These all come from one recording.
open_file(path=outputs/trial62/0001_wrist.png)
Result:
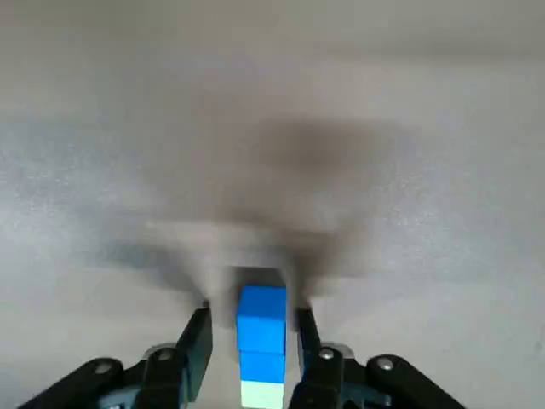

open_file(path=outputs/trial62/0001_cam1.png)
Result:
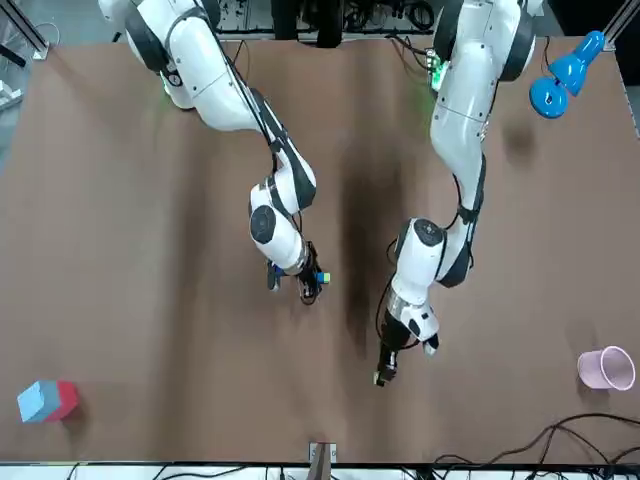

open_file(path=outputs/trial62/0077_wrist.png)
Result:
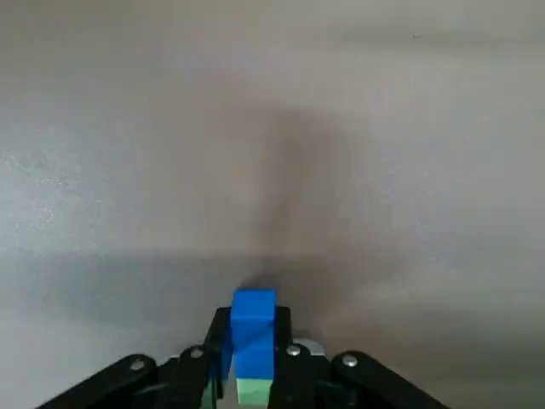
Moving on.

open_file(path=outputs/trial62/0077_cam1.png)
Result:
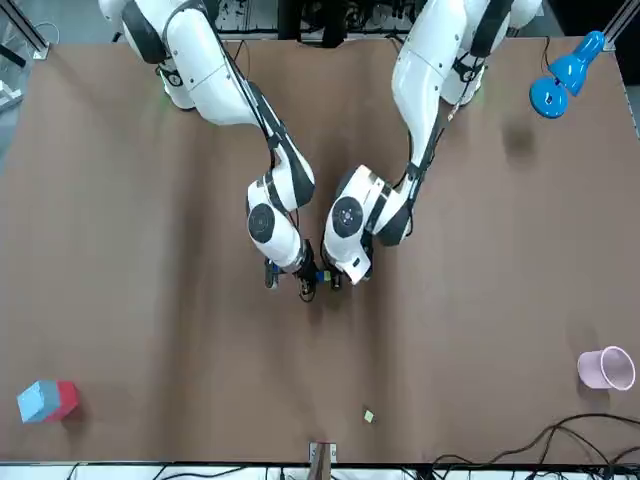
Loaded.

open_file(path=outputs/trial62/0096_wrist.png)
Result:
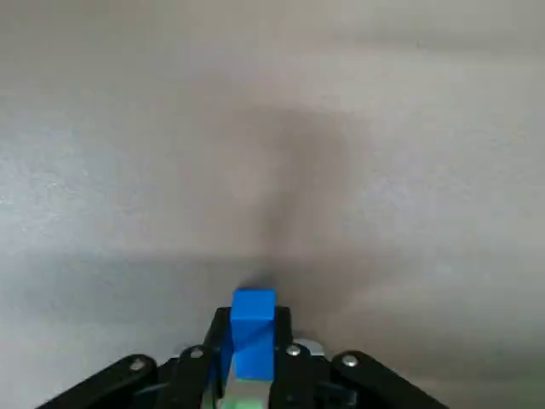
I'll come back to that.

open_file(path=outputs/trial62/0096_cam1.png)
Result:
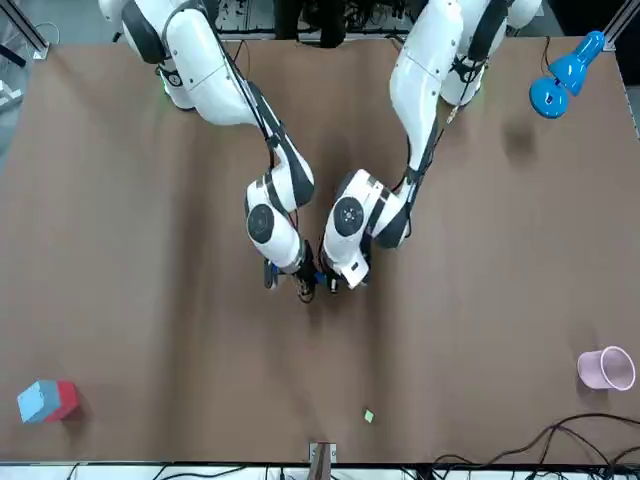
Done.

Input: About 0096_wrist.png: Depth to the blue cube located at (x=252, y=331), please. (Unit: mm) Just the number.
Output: 139
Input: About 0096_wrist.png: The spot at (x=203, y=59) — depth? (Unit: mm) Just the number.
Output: 117
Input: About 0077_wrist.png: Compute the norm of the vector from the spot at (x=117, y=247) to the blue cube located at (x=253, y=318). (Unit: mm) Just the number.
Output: 69
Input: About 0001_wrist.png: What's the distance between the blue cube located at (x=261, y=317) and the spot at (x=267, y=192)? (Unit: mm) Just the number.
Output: 49
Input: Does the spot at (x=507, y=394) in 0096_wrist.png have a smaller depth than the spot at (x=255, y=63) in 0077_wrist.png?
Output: No.
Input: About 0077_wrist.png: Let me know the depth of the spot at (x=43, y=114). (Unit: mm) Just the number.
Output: 125
